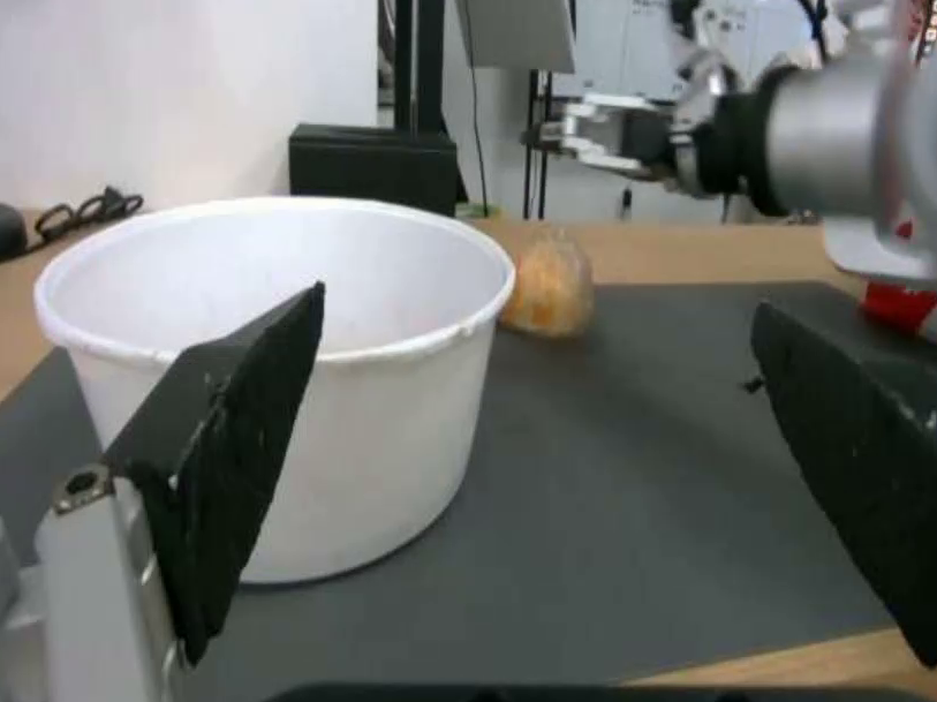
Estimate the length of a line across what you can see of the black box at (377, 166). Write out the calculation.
Actual size ≈ 20.0 cm
Edges: (290, 156), (457, 176)
Size in the image = √((457 - 290)² + (176 - 156)²) = 168 px
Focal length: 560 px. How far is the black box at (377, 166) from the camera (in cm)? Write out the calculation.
Distance = focal length × actual size / size in the image = 560 × 20.0 / 168 = 66.7 cm
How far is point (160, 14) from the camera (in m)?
0.705
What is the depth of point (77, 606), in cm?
6.4
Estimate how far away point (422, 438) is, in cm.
26.8
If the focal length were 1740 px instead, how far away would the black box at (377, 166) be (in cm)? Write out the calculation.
Distance = focal length × actual size / size in the image = 1740 × 20.0 / 168 = 207.1 cm
